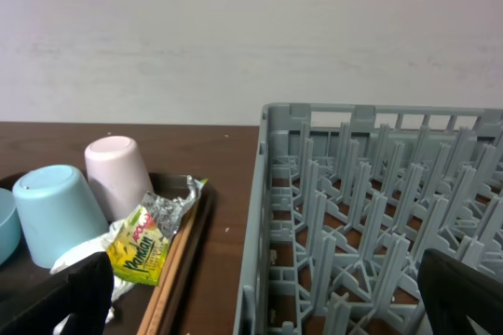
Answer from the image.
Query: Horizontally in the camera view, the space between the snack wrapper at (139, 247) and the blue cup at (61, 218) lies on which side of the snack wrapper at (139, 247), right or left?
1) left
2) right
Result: 1) left
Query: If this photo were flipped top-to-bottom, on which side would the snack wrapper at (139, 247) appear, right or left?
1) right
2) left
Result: 2) left
